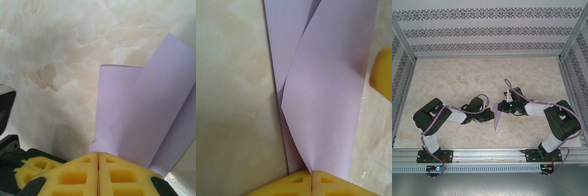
Which ways, and how much each, should the gripper shift so its fingertips land on the paper seen at column 323, row 90? Roughly is fine. Answer in a sentence.
Head 5 millimeters to the right, 39 millimeters up and 15 millimeters forward.
